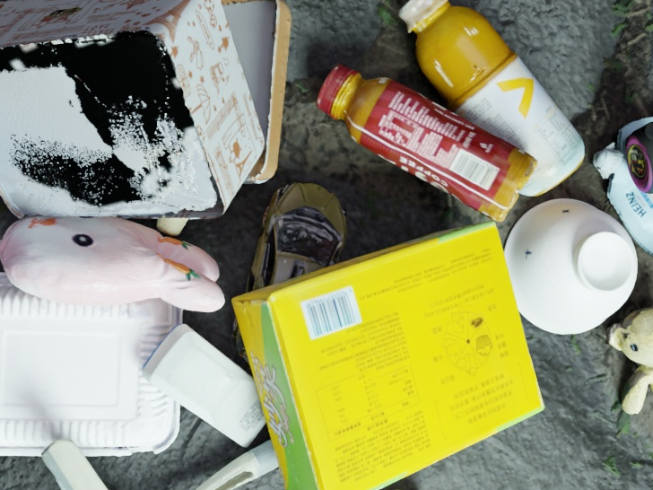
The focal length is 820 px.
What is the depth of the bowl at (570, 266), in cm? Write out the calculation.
Opposite edges: (570, 199), (570, 335)
True size across the line of sight ≈ 11.3 cm
Size in pixels = 335 − 199 = 136 px
Distance = focal length × true size ÷ size in pixels = 820 × 11.3 ÷ 136 = 68.1 cm
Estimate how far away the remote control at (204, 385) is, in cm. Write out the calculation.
Opposite edges: (158, 346), (264, 425)
True size across the line of sight ≈ 9.9 cm
Size in pixels = √((264 − 158)² + (425 − 346)²) = 132 px
Distance = focal length × true size ÷ size in pixels = 820 × 9.9 ÷ 132 = 61.5 cm
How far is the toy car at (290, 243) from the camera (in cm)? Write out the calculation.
Opposite edges: (294, 182), (294, 278)
True size across the line of sight ≈ 7.6 cm
Size in pixels = 278 − 182 = 96 px
Distance = focal length × true size ÷ size in pixels = 820 × 7.6 ÷ 96 = 64.9 cm
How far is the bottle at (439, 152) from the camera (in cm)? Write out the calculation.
Opposite edges: (322, 84), (518, 193)
True size across the line of sight ≈ 17.7 cm
Size in pixels = √((518 − 322)² + (193 − 84)²) = 224 px
Distance = focal length × true size ÷ size in pixels = 820 × 17.7 ÷ 224 = 64.8 cm
